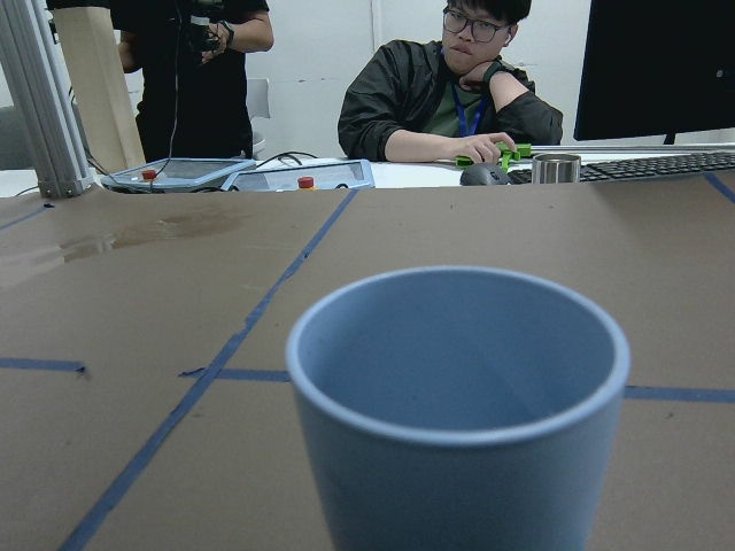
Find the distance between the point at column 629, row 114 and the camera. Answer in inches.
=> Roughly 26.3 inches.
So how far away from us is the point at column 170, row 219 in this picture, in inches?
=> Roughly 24.0 inches.
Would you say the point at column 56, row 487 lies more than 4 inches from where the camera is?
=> Yes.
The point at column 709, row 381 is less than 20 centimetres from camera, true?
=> No.
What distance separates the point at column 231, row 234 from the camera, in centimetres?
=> Roughly 54.6 centimetres.
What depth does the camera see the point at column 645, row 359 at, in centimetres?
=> Roughly 29.3 centimetres.
